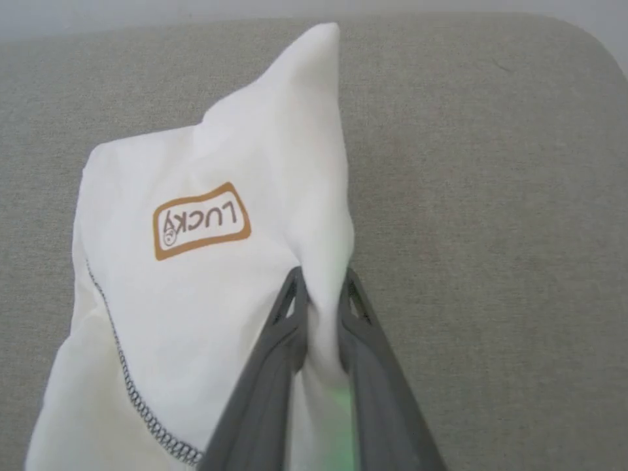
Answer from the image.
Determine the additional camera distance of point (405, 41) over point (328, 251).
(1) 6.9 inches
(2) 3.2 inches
(1) 6.9 inches
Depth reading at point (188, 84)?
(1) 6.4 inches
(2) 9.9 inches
(2) 9.9 inches
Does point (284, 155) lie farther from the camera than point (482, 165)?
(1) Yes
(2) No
(2) No
